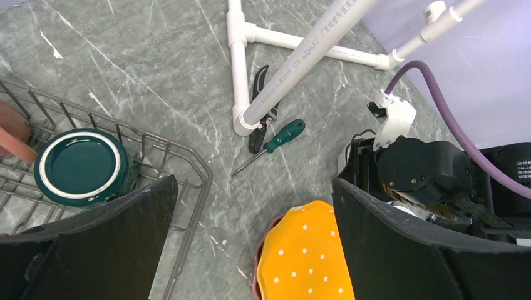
Relative to the green screwdriver at (290, 131), does the white pipe at (345, 12) belong to the background or the foreground of the shot?
Answer: the foreground
If this photo were printed on thin paper and held up to a light, would the white pipe at (345, 12) look to the right or left of the dark teal mug at (85, 171) when seen from the front?
Answer: right
Using a heat-style depth colormap where near is light and far is dark, would the dark teal mug at (85, 171) or the green screwdriver at (290, 131) be the darker patch? Answer the green screwdriver at (290, 131) or the dark teal mug at (85, 171).
Answer: the green screwdriver
Coming at the dark teal mug at (85, 171) from the same side as the green screwdriver at (290, 131): is that the left or right in the camera image?
Answer: right
